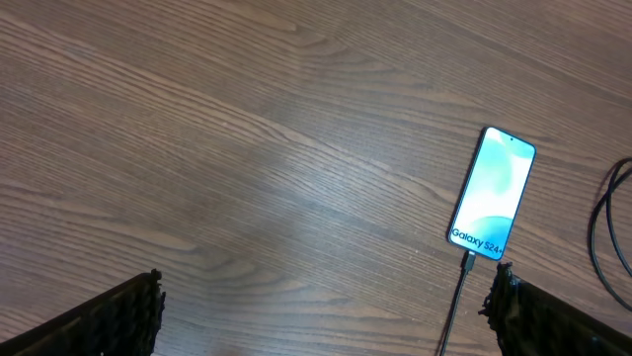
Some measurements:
> What is the depth value of the point at (x=542, y=134)? I need it in millimeters. Reply in plain English.
Roughly 424mm.
> Which object lies further away from the lens, the point at (x=567, y=119) or the point at (x=214, y=267)? Reply in plain English.
The point at (x=567, y=119) is farther.
> Checking: how far is the point at (x=371, y=241) from my camera right now? I need it in millimeters. Reply in plain English.
Its depth is about 382mm.
> distance the point at (x=154, y=113) and the point at (x=214, y=267)
I need it in millimeters. Reply in plain English.
That's roughly 185mm.
> Along the viewing direction, how far away is the point at (x=154, y=113)? I need it in millimeters. Reply in plain English.
Estimated at 357mm.
> Give the depth of the point at (x=573, y=257) relative to the camera. I need it in millimeters. Reply in plain English.
418mm.
